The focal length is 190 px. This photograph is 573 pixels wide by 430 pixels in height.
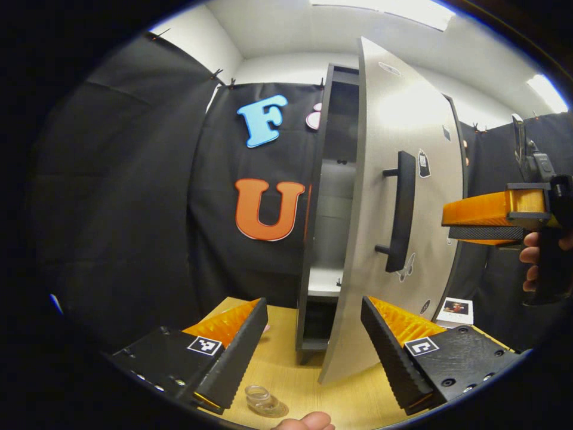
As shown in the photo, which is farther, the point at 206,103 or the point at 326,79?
the point at 206,103

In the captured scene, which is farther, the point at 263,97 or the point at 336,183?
the point at 263,97

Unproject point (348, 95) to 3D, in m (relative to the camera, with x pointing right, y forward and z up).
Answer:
(0.154, 0.413, 0.382)

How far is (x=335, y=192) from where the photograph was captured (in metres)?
0.582

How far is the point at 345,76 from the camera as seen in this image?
1.077 ft

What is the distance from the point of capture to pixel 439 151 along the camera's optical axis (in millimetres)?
235

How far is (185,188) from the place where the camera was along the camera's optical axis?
77.7 centimetres

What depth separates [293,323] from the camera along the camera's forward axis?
61.4cm

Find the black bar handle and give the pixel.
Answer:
(401, 209)

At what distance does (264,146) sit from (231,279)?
0.681 meters

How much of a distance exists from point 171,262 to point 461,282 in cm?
151.6

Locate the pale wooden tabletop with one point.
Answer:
(298, 370)

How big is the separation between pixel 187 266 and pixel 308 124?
0.943m

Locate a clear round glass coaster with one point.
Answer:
[262,399]

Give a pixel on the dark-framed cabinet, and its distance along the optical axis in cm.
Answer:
[328,227], 58.2 cm

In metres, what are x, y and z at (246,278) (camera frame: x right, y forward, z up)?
(-0.183, 0.776, -0.305)

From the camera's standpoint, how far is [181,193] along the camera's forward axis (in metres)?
0.762

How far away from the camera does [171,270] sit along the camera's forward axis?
28.55 inches

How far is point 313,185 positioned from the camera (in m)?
0.318

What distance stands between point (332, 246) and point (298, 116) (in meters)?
0.692

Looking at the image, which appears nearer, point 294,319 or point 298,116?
point 294,319
